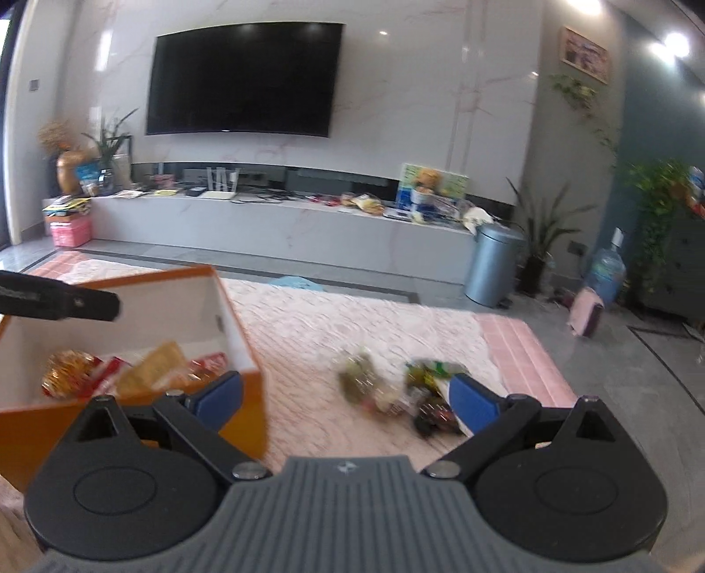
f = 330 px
Query: Camera-to-pixel (276, 161) range (metres)? Format: JSON
Result: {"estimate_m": 1.84}
Query: From where the camera is, is pixel (284, 55) the more distant one compared to pixel (180, 230)? Format: JSON
Result: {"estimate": false}
Query: Estimate how far from the lens pixel (198, 439) is. Report lengths in metres. Format: JSON
Result: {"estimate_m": 0.07}
Query: Estimate the camera's range to pixel (236, 165). Report lengths in metres. Format: JSON
Result: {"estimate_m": 1.86}
